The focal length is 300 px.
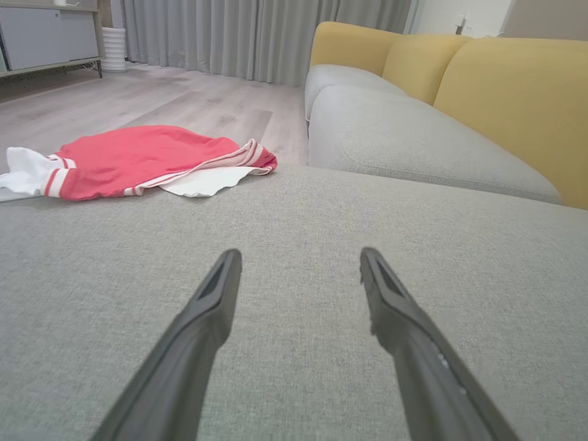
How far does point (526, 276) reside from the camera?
27.7 cm

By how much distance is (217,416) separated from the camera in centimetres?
15.8

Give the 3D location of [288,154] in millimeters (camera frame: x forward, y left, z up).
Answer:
(1606, 29, 352)

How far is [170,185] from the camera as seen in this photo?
1.126ft

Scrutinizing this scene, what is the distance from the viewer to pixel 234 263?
0.321 ft

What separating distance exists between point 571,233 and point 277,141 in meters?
1.534

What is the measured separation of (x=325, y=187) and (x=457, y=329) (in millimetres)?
233

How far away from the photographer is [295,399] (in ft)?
0.553

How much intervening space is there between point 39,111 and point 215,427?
7.052ft

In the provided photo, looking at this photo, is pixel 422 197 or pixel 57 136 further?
pixel 57 136

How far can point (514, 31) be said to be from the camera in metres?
1.474

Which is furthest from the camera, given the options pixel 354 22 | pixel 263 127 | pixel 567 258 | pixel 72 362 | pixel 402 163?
pixel 354 22

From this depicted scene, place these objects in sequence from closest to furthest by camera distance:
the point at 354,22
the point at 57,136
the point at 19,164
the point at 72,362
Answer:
the point at 72,362
the point at 19,164
the point at 57,136
the point at 354,22

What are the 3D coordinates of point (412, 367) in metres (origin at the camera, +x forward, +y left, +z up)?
(0.065, -0.027, -0.033)

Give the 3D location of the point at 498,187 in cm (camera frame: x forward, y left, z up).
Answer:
(65.3, -45.5, 7.5)

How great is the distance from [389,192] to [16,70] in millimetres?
2351

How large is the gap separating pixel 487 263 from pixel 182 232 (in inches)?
11.64

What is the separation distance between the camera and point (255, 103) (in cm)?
254.9

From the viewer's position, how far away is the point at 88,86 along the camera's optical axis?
2273mm

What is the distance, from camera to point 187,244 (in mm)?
262

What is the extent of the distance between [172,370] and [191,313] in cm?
1.7

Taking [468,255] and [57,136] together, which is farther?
[57,136]

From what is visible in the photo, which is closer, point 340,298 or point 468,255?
point 340,298
